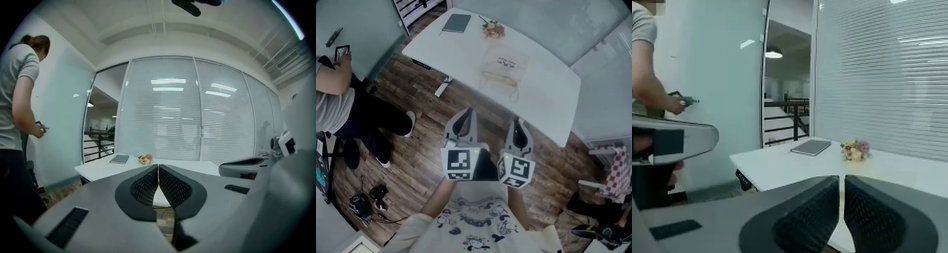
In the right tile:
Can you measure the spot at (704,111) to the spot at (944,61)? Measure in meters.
Estimated: 1.940 m.
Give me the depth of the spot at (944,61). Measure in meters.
I'd say 0.451 m.
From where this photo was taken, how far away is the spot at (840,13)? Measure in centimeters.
The camera is 89.9 cm from the spot at (840,13).
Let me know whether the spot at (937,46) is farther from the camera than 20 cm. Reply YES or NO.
YES.
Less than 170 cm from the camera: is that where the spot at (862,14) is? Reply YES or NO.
YES.
